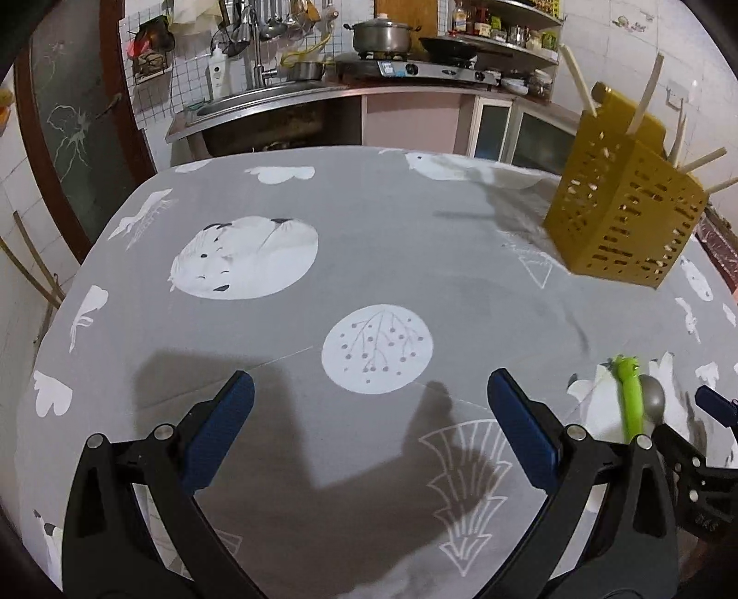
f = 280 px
1. Please compare point (209,91) and point (533,98) and say which is nearer to the camera.
Point (209,91)
2. Which lies at the greater depth: point (360,536) or point (513,167)?
Point (513,167)
3. depth of point (245,460)
Use meters.
0.109 meters
4. Give the depth of point (360,351) relative to the camera. Use meters.
0.152 meters
5. If you measured straight from point (209,91) to point (533,98) with a ruler, what would you get, in meters?
1.648 meters
6. Camera-to-point (397,412) range, in meters?
0.130 meters
7. What is the true 3D distance from point (245,460) to point (397,412), in meters?
0.079 meters
